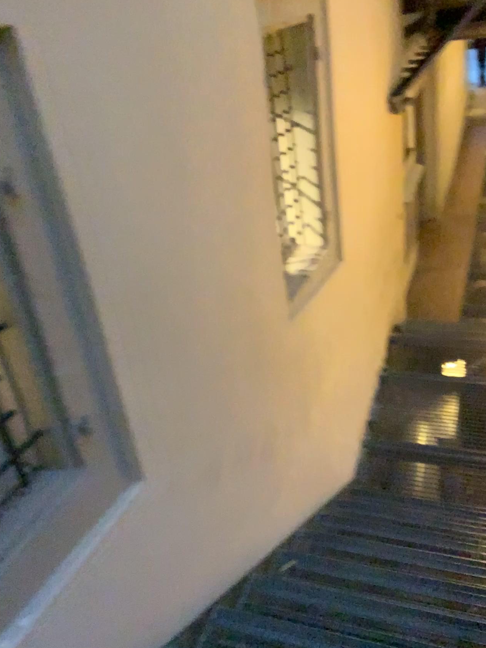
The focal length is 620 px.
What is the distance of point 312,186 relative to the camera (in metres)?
3.73

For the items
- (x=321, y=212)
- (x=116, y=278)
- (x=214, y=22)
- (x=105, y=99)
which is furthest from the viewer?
(x=321, y=212)

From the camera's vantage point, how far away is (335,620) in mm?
2266

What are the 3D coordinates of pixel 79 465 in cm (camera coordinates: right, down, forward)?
(-46, 40, 175)

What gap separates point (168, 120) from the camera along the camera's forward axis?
1.91m

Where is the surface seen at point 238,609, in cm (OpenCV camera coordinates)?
(-2, 104, 229)

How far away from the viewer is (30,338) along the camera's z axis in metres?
1.59

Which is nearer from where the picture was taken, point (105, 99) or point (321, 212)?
point (105, 99)

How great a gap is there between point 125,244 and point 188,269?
39cm

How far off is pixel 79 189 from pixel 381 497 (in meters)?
2.96

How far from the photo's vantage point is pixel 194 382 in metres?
2.23

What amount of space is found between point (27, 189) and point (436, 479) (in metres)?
3.49

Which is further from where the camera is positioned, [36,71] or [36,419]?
[36,419]

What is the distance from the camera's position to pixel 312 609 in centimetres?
237

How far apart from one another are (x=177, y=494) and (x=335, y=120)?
2.53 m

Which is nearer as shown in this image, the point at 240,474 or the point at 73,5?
the point at 73,5

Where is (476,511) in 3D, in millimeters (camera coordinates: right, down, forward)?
(1364, 1093, 3639)

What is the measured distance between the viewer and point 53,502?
165 centimetres

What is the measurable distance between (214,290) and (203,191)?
37cm

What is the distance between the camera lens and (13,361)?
1.63m

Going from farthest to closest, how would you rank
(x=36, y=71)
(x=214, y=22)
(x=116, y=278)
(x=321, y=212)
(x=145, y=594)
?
(x=321, y=212) > (x=214, y=22) > (x=145, y=594) > (x=116, y=278) > (x=36, y=71)

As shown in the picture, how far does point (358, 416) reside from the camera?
4654 mm

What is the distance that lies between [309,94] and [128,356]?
2.40 metres
